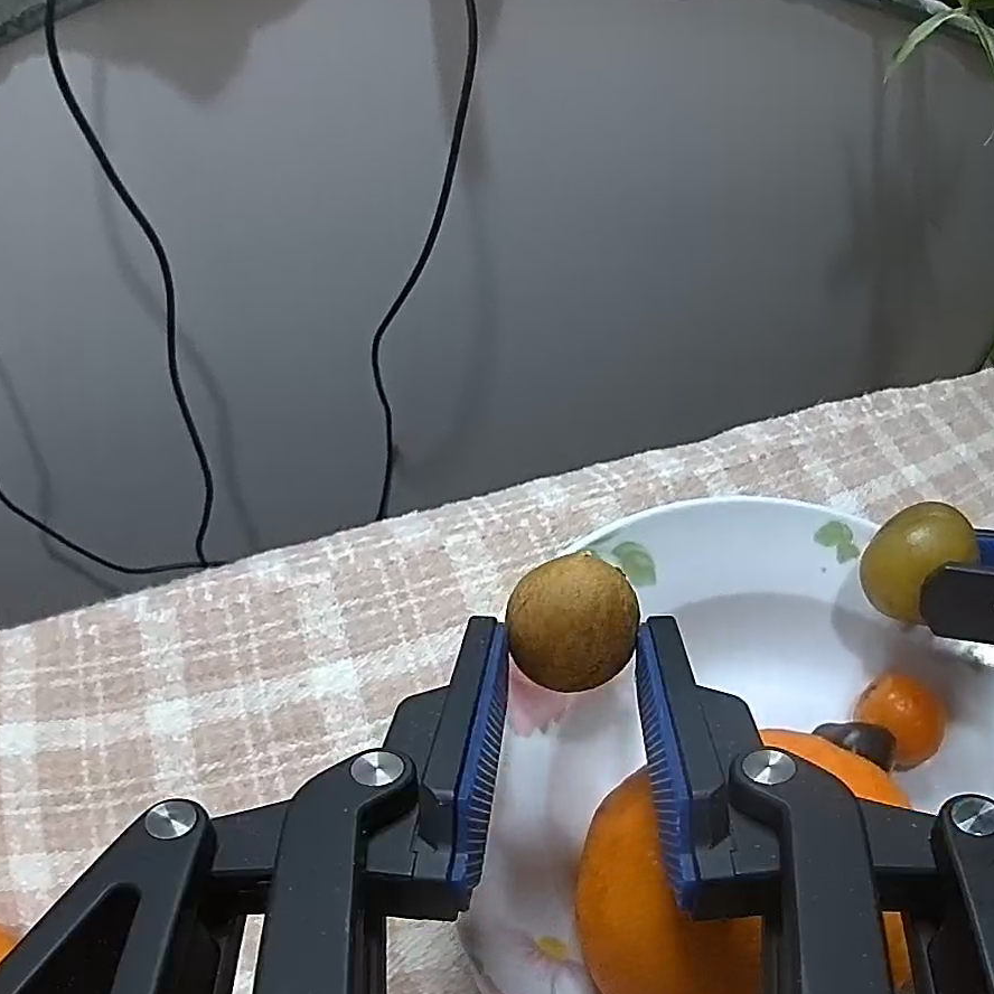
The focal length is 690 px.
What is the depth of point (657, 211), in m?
0.400
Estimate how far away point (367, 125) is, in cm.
28.6
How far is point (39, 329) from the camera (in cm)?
26.4
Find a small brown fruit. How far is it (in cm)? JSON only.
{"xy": [572, 627], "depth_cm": 11.6}
